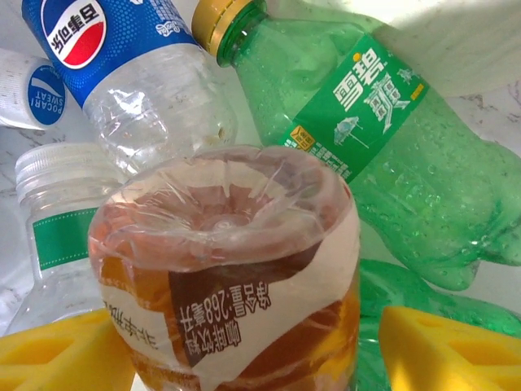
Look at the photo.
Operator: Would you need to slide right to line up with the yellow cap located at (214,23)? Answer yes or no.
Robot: No
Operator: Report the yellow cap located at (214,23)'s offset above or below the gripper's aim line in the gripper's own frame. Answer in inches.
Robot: 3.2 inches up
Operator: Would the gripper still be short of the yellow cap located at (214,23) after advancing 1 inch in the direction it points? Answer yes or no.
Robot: Yes
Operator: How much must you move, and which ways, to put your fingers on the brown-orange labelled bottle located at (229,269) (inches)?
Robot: 0.2 inches to the left / 1.4 inches up / 0.8 inches back
